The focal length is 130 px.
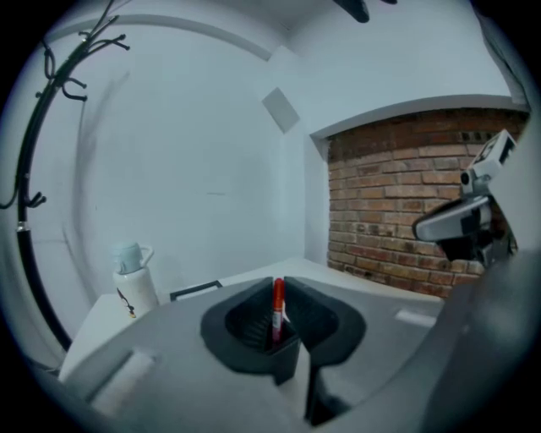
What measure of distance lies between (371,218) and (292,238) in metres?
0.401

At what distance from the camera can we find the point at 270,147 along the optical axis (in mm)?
628

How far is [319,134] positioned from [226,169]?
507 mm

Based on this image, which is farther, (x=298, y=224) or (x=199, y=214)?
(x=298, y=224)

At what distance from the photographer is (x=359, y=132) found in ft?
1.697

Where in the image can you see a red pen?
(276, 309)

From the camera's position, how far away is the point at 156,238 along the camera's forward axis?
34.4 cm

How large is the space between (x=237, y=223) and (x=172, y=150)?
38.2 cm

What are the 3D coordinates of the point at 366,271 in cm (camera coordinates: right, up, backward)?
(45.4, -27.9, -51.8)

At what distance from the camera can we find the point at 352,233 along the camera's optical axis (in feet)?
1.911

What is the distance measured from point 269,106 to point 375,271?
1011 millimetres

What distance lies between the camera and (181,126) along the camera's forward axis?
367mm

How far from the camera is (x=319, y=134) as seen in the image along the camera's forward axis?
597 millimetres

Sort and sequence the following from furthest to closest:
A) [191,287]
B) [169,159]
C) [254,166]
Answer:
[254,166] → [169,159] → [191,287]

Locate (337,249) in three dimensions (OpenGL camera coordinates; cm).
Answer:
(34.9, -19.0, -64.6)

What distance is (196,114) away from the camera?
39.4 cm

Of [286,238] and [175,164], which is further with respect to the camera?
[286,238]

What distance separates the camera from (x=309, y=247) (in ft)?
2.039
